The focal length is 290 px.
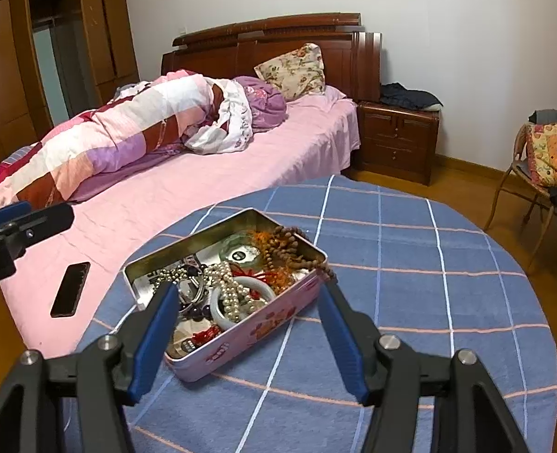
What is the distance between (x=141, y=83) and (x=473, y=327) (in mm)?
1760

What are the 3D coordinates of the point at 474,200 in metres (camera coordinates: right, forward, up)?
(1.273, 1.509, 0.148)

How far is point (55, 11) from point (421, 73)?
3.865 meters

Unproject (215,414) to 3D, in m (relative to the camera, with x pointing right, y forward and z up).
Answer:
(-0.051, 0.211, -0.170)

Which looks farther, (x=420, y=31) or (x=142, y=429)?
(x=420, y=31)

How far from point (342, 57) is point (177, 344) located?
1.911m

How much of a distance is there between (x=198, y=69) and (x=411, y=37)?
1765 millimetres

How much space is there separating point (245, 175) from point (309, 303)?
0.667m

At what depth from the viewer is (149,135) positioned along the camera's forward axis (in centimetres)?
94.8

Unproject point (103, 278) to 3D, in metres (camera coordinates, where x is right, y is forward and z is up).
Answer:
(-0.388, 0.541, -0.122)

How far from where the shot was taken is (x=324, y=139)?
1.250m

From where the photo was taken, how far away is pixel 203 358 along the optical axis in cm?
22.7

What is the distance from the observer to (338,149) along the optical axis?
1413 millimetres

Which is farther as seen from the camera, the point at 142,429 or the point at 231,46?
the point at 231,46

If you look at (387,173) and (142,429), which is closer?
(142,429)

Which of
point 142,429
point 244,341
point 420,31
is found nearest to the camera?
point 142,429

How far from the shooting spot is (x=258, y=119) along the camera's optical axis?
4.112 feet

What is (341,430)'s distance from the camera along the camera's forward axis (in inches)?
7.70

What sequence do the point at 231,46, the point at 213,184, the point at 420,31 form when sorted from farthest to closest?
the point at 231,46 → the point at 420,31 → the point at 213,184

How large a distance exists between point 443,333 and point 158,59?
3322 mm

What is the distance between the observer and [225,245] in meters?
0.376

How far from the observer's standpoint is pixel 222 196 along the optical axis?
0.807m

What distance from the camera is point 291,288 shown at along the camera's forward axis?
0.275 m
